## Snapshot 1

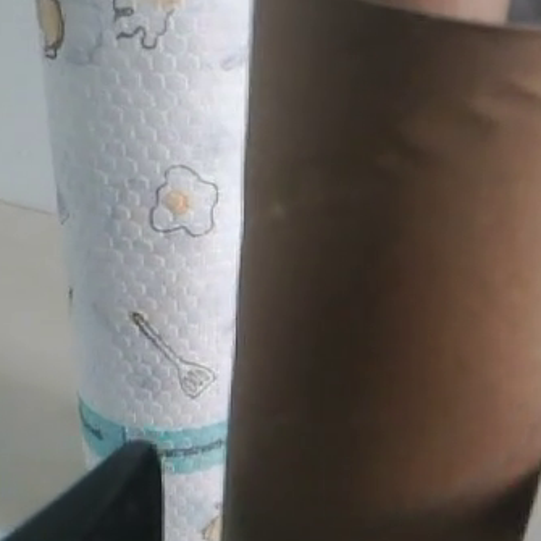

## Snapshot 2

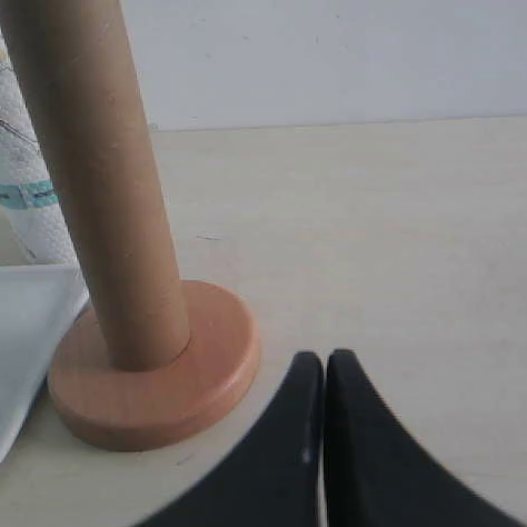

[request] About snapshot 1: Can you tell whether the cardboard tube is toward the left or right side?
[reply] right
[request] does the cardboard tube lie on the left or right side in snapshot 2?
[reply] left
